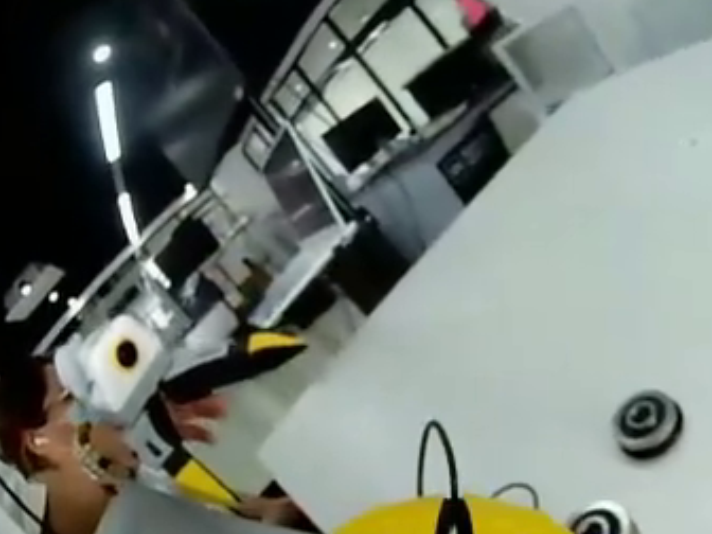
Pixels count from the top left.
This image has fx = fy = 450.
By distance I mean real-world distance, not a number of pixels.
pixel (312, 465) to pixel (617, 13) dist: 255.6cm.
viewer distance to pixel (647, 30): 94.0cm.
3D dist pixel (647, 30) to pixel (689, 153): 85.3cm.
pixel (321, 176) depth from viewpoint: 83.7cm.
